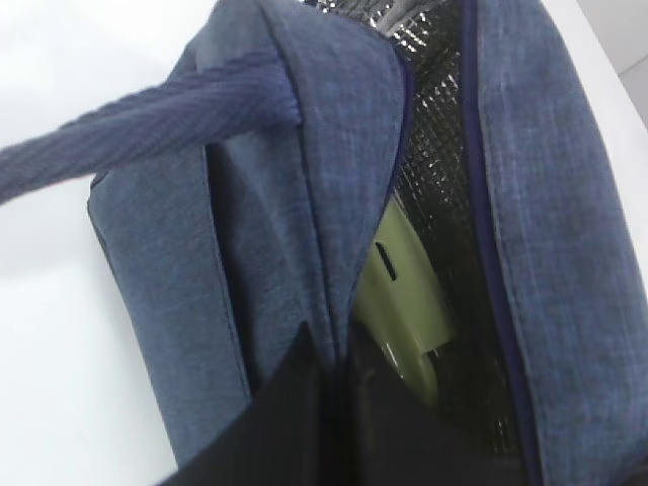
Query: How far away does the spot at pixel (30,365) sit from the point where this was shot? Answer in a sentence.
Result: The spot at pixel (30,365) appears at a camera distance of 8.3 in.
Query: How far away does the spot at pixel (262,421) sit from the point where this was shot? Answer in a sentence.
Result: The spot at pixel (262,421) appears at a camera distance of 3.0 in.
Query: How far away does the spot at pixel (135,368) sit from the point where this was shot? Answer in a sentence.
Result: The spot at pixel (135,368) appears at a camera distance of 9.0 in.
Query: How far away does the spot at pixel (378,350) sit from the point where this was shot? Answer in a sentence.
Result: The spot at pixel (378,350) appears at a camera distance of 3.9 in.
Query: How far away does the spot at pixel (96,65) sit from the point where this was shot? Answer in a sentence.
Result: The spot at pixel (96,65) appears at a camera distance of 10.7 in.
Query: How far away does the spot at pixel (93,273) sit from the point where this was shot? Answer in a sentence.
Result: The spot at pixel (93,273) appears at a camera distance of 9.3 in.
